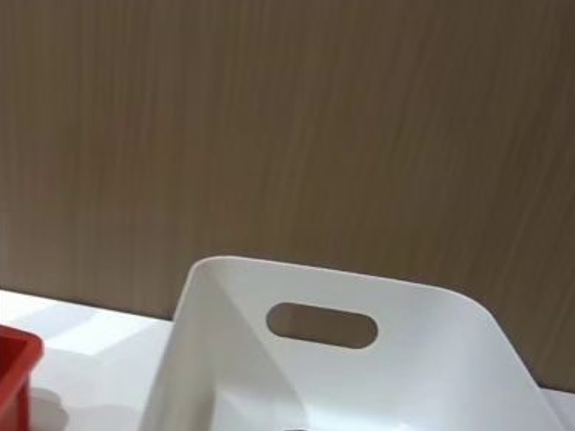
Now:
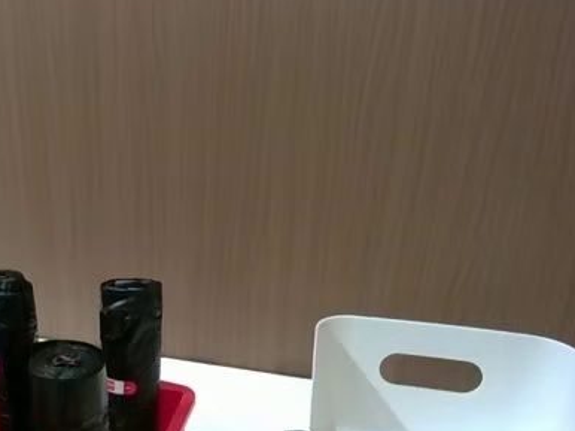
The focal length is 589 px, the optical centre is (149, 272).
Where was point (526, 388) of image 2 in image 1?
[423, 345]
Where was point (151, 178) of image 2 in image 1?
[19, 83]
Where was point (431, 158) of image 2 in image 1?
[342, 74]
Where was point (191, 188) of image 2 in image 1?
[66, 98]
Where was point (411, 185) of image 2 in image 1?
[319, 106]
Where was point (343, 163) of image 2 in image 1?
[242, 74]
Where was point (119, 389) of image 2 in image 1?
out of view
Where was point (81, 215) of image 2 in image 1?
out of view
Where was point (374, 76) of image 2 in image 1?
out of view
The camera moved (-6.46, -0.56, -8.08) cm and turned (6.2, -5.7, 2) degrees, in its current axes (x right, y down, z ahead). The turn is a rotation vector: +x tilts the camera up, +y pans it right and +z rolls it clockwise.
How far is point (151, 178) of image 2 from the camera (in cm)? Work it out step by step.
In image 1: (19, 83)
Lens distortion: small
Without the rotation = (19, 83) rotated by (-6.2, 5.7, -2) degrees = (77, 157)
Shift in x = 77 − 151 = -74 px
Pixels from centre = 77 − 149 = -72 px
Depth = (focal length × move right − pixels from centre × move ahead) / shift = (589 × (-6.46) − (-72) × (-8.08)) / (-74) = (-3804.94 − 581.76) / (-74) = -4386.7 / (-74) = 59.3 cm
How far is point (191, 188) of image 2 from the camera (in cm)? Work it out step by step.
In image 1: (66, 98)
Lens distortion: small
Without the rotation = (66, 98) rotated by (-6.2, 5.7, -2) degrees = (122, 169)
Shift in x = 122 − 191 = -69 px
Pixels from centre = 122 − 149 = -27 px
Depth = (focal length × move right − pixels from centre × move ahead) / shift = (589 × (-6.46) − (-27) × (-8.08)) / (-69) = (-3804.94 − 218.16) / (-69) = -4023.1 / (-69) = 58.3 cm
